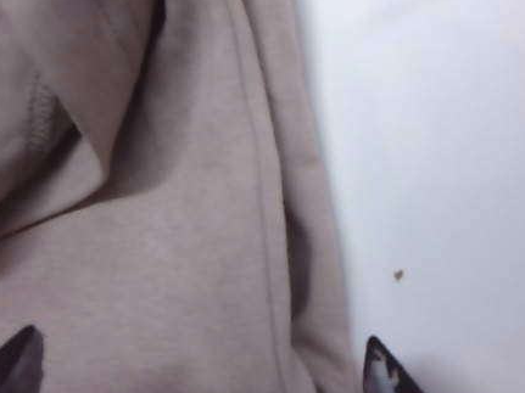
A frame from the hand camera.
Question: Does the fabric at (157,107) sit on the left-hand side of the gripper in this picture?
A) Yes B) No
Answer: A

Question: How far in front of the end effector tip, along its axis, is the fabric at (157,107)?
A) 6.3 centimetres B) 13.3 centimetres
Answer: A

